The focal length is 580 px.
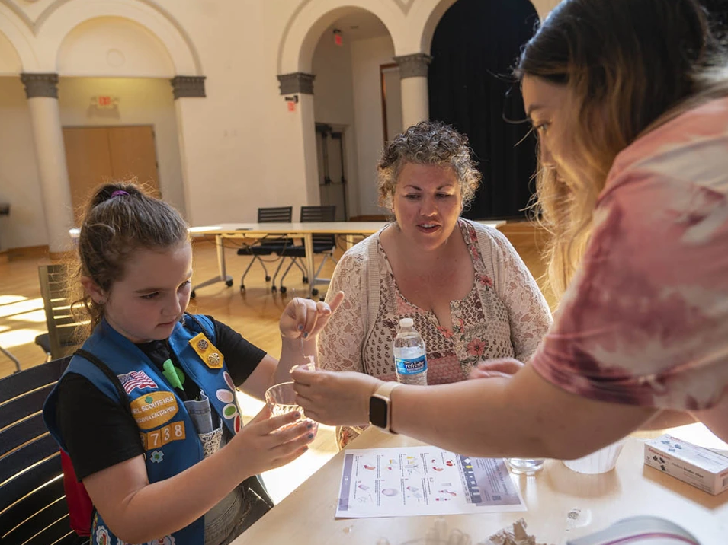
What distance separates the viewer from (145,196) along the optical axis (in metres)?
1.36

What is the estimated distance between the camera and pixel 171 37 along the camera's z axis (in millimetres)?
10407

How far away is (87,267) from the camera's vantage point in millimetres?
1253

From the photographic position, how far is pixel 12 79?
36.3 ft

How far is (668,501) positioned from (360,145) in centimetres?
1332

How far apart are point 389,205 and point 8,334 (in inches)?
198

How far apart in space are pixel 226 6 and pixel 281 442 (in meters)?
11.2

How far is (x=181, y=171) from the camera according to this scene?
1258cm

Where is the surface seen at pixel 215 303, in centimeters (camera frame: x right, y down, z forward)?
(-169, 35, 657)

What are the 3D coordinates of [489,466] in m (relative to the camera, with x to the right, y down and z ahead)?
(0.26, 0.40, 1.19)

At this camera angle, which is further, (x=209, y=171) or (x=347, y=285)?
(x=209, y=171)

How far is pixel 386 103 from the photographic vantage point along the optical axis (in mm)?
13383

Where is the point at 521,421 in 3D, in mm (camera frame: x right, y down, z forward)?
(190, 180, 704)

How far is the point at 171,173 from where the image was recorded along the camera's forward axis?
12.4 metres

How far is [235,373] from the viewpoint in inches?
62.3

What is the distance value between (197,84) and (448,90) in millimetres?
4679

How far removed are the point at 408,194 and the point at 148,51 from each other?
1031cm

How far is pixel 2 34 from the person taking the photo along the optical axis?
919cm

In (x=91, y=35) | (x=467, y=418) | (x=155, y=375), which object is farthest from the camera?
(x=91, y=35)

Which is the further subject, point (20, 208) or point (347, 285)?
point (20, 208)

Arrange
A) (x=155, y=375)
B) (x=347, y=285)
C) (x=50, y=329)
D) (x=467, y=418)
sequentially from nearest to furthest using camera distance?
(x=467, y=418) → (x=155, y=375) → (x=347, y=285) → (x=50, y=329)

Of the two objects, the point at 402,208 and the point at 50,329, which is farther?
the point at 50,329

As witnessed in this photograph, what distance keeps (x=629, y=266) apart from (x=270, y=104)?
1118 centimetres
